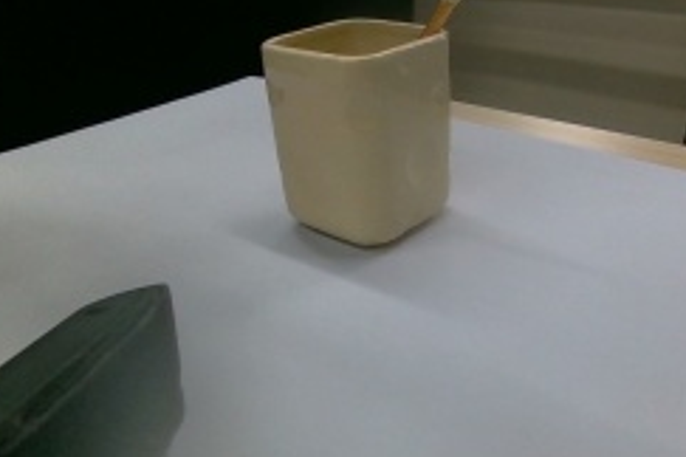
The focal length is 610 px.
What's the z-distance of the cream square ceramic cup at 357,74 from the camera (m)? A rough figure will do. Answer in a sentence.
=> The camera is separated from the cream square ceramic cup at 357,74 by 0.30 m.
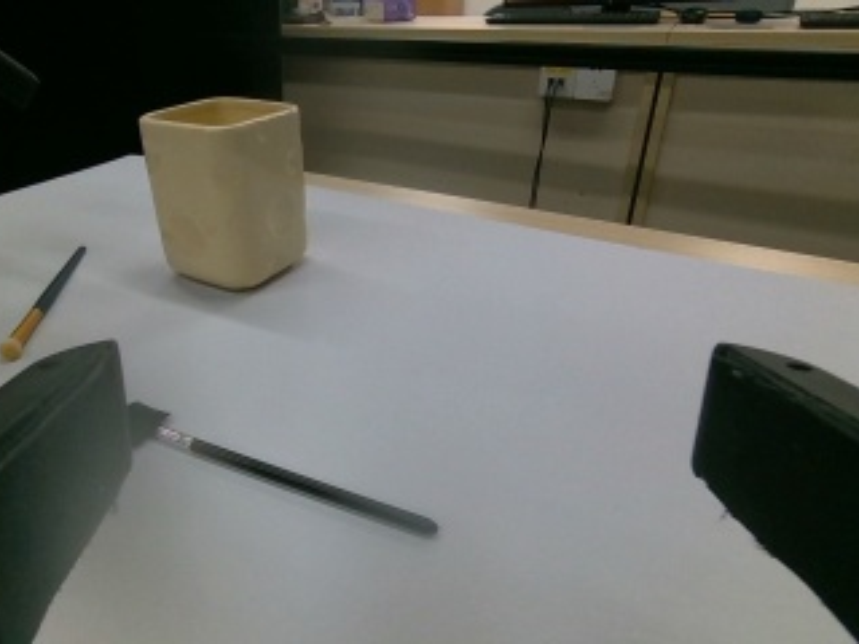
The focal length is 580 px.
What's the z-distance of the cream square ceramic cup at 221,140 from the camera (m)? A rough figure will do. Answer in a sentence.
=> The camera is separated from the cream square ceramic cup at 221,140 by 0.34 m.
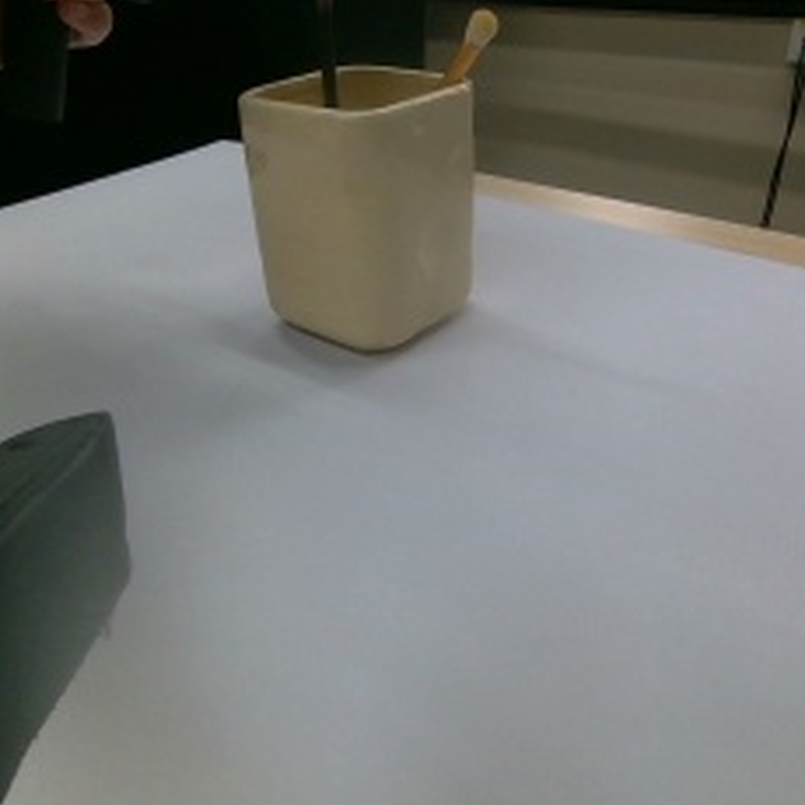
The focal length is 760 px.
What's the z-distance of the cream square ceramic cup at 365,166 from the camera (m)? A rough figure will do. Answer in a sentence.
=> The camera is separated from the cream square ceramic cup at 365,166 by 0.30 m.
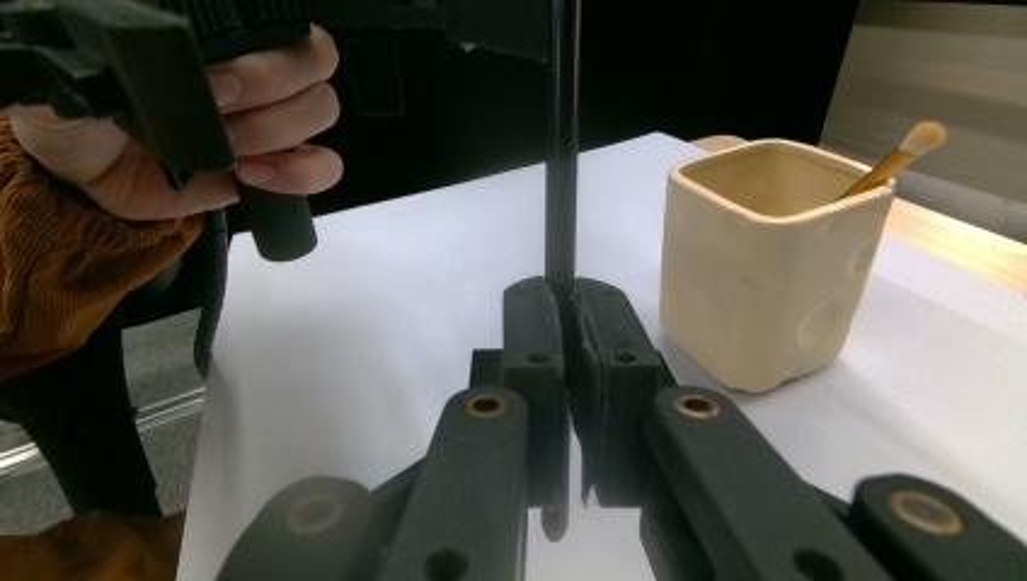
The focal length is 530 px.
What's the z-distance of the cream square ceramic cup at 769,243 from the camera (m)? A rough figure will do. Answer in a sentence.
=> The camera is separated from the cream square ceramic cup at 769,243 by 0.23 m.
